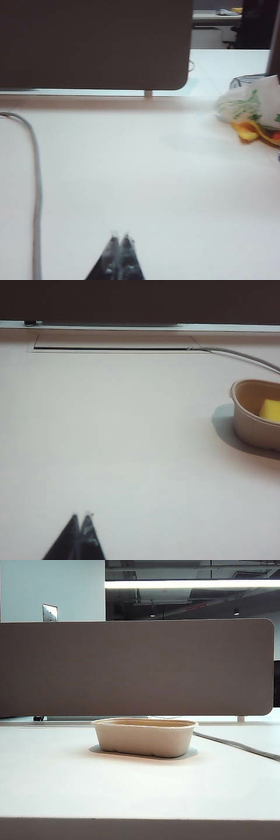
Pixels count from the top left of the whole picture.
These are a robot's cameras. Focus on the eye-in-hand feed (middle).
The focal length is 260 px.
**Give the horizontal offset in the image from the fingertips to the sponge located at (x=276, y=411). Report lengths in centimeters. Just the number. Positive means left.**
-21.4

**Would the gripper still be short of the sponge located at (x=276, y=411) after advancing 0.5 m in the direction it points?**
nope

